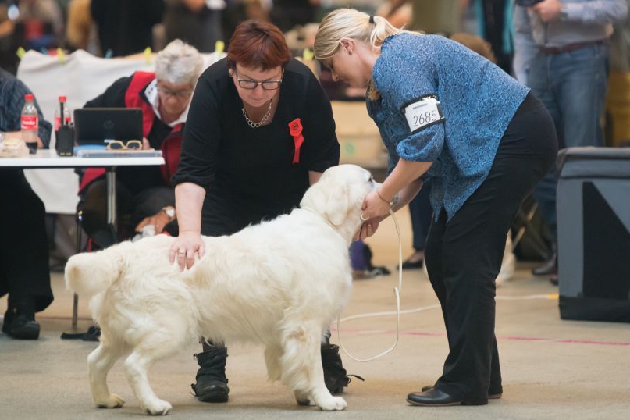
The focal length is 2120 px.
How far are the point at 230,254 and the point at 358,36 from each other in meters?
0.83

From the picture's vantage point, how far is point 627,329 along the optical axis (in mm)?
10228

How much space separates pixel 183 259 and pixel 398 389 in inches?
54.2

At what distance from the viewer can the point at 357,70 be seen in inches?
275

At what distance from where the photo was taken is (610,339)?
9.77 metres

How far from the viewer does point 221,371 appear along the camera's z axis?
7775 mm

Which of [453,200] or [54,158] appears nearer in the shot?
[453,200]

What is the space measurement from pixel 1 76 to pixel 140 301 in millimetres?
4366

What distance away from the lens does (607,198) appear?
10.5 meters

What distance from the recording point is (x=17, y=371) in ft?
28.4

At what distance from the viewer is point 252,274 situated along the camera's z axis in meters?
6.94

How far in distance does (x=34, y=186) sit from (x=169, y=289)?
733cm

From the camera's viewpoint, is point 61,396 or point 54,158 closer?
point 61,396

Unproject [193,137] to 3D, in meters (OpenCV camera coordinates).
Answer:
(-0.43, -0.26, 7.58)

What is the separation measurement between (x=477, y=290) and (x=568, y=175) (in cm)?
367

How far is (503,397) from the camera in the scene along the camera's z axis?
7.65 meters

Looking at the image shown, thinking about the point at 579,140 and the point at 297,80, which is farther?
the point at 579,140

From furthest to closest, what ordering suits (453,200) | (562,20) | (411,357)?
(562,20), (411,357), (453,200)

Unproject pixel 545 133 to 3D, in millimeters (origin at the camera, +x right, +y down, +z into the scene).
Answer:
(782, -259, 7188)

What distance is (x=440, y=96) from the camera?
699 cm

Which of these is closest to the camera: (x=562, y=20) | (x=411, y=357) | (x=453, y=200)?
(x=453, y=200)

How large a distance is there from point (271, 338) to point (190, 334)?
1.11 ft

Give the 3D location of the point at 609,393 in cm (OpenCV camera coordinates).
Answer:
(108, 67, 778)
